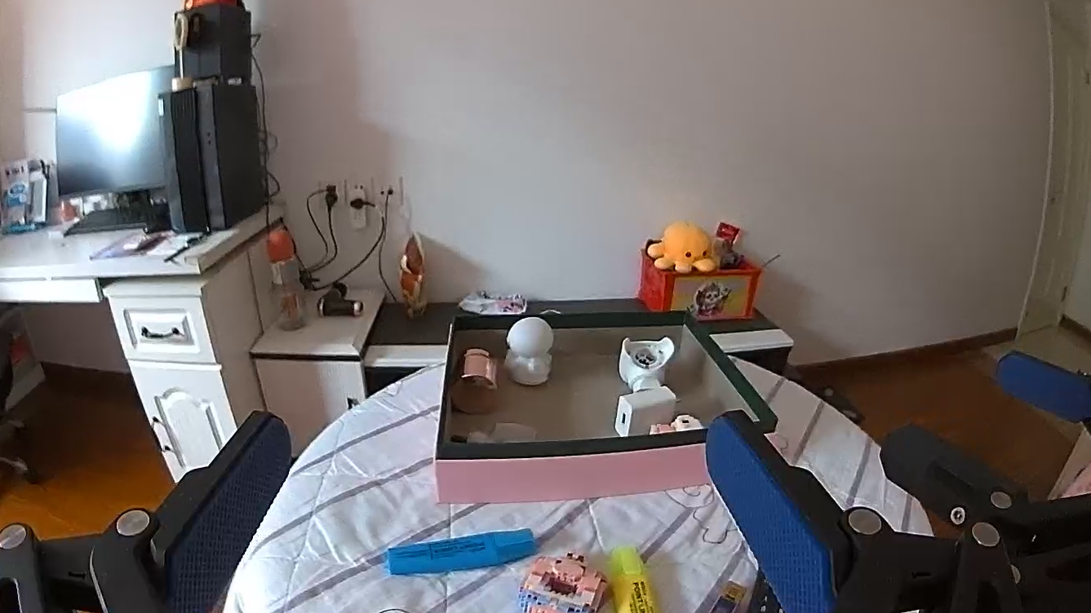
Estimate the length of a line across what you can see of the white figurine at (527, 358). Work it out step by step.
True span ~ 7.2 cm
Edges: (526, 385), (531, 317)
Span in pixels = sqrt((531 - 526)**2 + (385 - 317)**2) = 68 px
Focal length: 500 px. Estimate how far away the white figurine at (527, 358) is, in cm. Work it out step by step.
Distance from the camera = focal length * true span / span in pixels = 500 * 7.2 / 68 = 52.9 cm
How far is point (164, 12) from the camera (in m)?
1.221
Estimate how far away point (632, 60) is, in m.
1.354
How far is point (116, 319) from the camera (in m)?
0.945
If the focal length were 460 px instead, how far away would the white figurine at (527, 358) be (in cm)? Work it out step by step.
Distance from the camera = focal length * true span / span in pixels = 460 * 7.2 / 68 = 48.7 cm
